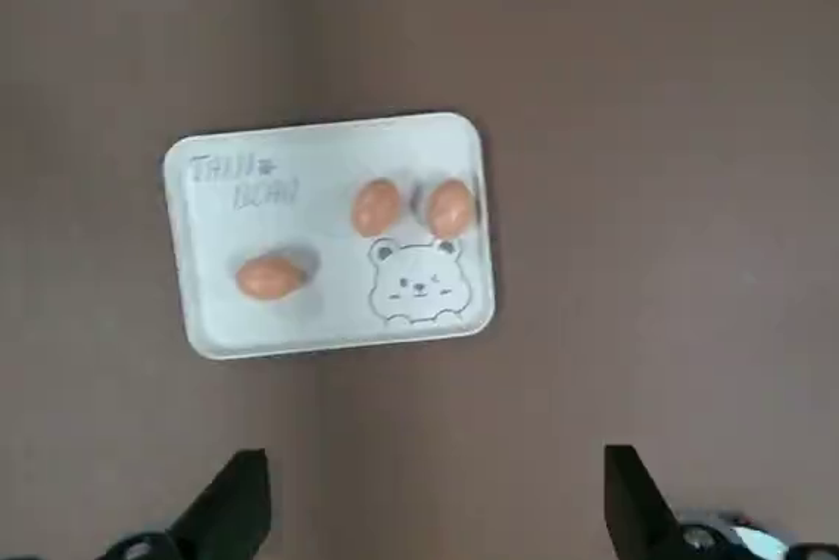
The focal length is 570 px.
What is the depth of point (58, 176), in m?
0.56
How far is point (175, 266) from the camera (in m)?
0.57
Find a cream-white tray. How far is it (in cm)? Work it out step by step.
Position in the image: (317, 322)
Endpoints: (174, 252), (489, 220)
Apparent size = sqrt((489 - 174)**2 + (252 - 220)**2) = 317 px
Actual size ~ 31.6 cm
Distance from the camera = focal length * actual size / apparent size = 570 * 31.6 / 317 = 56.8 cm
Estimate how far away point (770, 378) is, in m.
0.59
